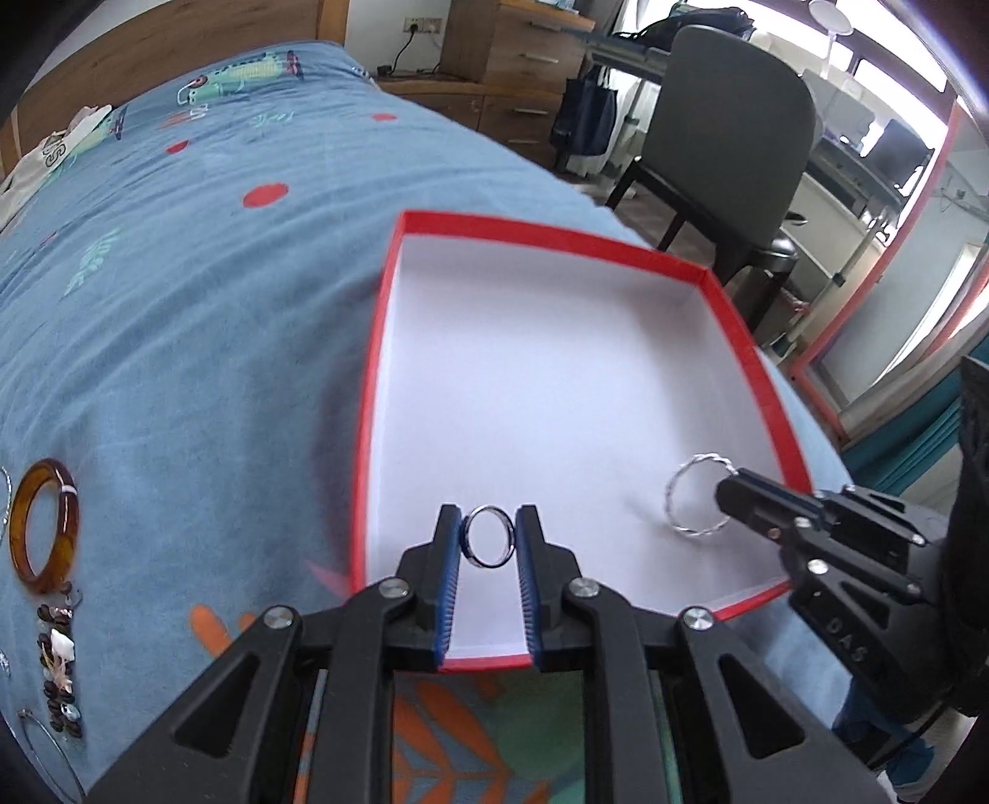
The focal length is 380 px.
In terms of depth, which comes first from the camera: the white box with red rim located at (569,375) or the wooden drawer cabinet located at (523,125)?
white box with red rim
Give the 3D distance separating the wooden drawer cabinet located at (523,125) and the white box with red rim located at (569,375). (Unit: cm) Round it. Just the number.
164
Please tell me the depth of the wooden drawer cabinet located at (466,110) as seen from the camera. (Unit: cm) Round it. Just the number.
112
